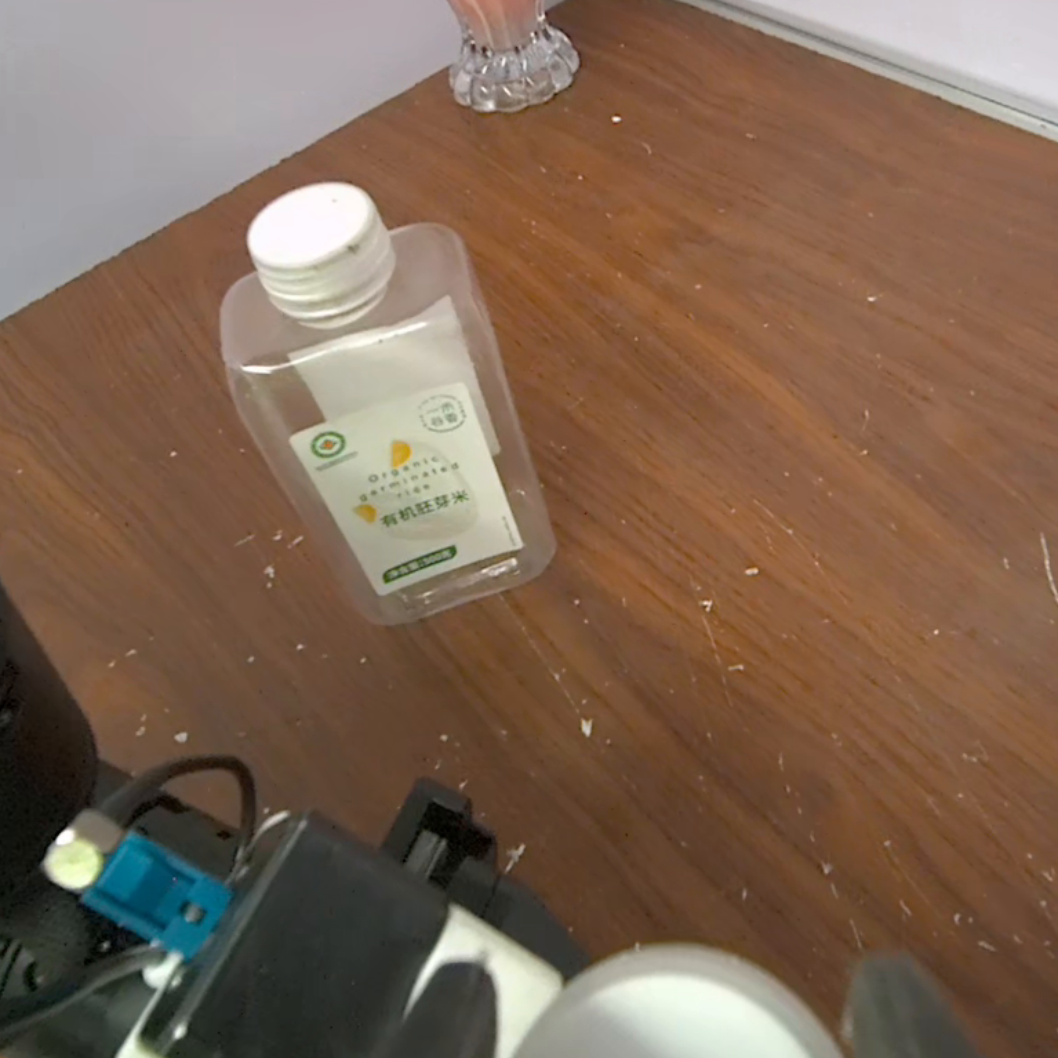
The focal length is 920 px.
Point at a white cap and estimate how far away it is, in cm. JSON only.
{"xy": [317, 232], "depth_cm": 27.9}
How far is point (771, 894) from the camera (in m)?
0.30
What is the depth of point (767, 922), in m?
0.30
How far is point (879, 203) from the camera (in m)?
0.53
